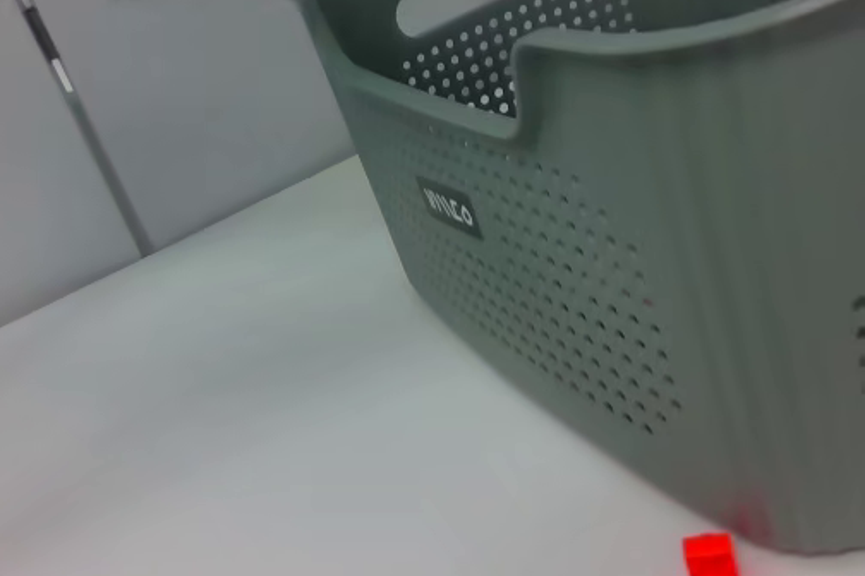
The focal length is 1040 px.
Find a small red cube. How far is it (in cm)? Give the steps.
Position in the image: (707, 559)
Opposite edges: (686, 565), (737, 558)
Apparent size = sqrt((737 - 686)^2 + (565 - 558)^2) = 51 px
Real size ≈ 1.7 cm
Depth = focal length * real size / apparent size = 1040 * 1.7 / 51 = 34.7 cm
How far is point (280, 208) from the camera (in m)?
0.848
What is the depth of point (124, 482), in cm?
56.1
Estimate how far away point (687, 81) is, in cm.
27.6
